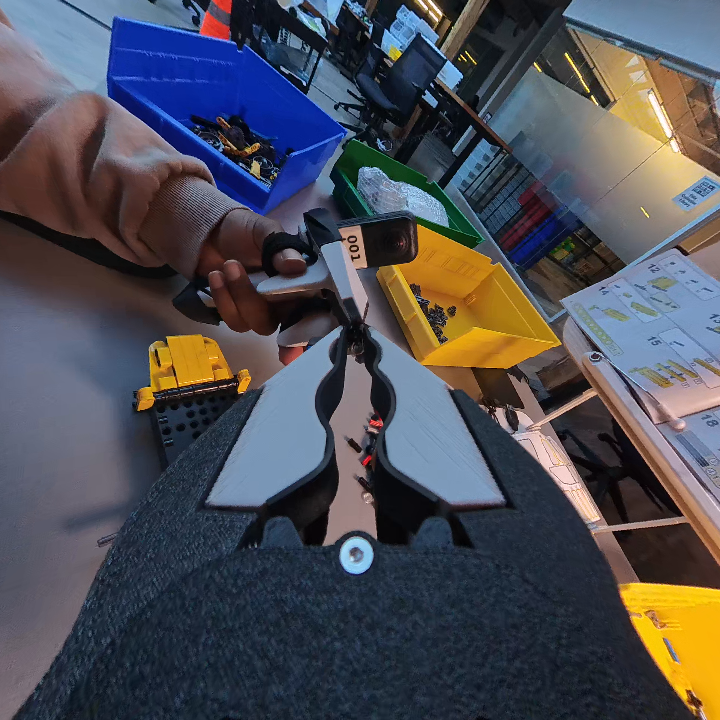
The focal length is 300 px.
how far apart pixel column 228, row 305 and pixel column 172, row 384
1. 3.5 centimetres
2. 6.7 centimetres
2
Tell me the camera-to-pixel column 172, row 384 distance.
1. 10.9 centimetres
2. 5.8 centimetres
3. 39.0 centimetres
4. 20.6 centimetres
4
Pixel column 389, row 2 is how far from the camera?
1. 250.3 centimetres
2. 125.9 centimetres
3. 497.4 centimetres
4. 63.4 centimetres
3
